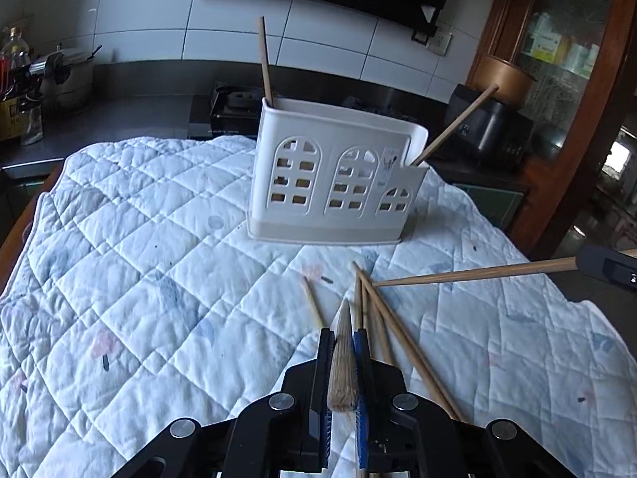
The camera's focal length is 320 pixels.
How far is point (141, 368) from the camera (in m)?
0.189
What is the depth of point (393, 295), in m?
0.327
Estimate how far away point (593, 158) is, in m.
0.873
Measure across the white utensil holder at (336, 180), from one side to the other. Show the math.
Physical size ≈ 15.6 cm
Edge pixels: (331, 243), (347, 108)
Size in pixels = √((347 − 331)² + (243 − 108)²) = 136 px
